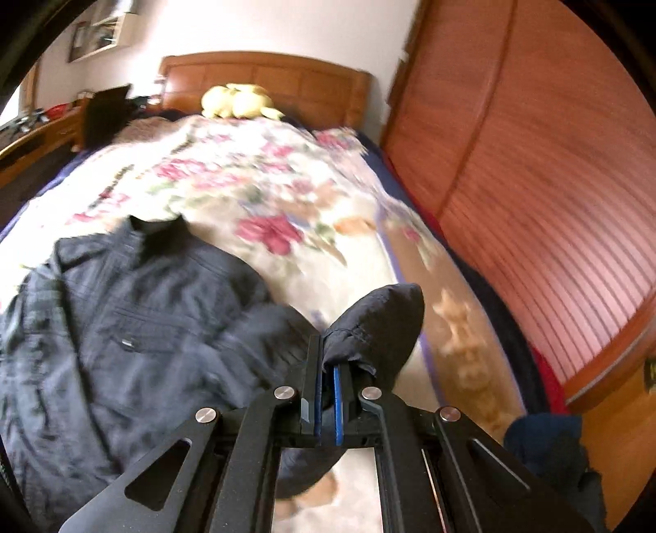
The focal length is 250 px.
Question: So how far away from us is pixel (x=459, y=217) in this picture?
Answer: roughly 0.701 metres

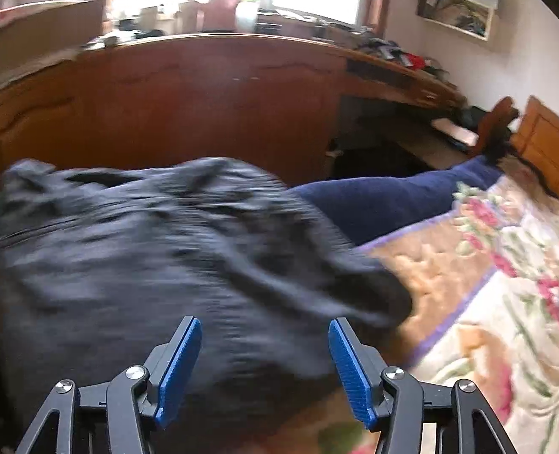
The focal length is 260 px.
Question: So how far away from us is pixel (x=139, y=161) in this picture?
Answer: roughly 0.714 metres

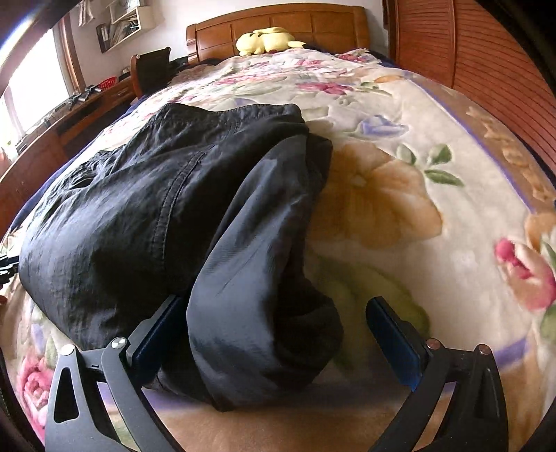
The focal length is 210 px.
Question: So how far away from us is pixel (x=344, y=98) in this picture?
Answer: roughly 0.407 metres

